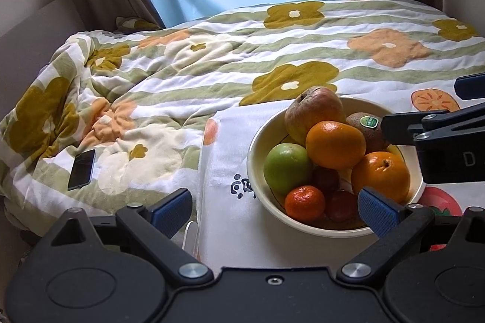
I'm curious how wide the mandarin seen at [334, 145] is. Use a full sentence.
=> Side to side, the width of the mandarin seen at [334, 145] is about 58 mm.
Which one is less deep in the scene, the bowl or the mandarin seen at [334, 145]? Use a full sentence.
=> Comparing the bowl with the mandarin seen at [334, 145], the nearer to the camera is the mandarin.
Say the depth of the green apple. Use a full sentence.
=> The z-distance from the camera to the green apple is 266 mm.
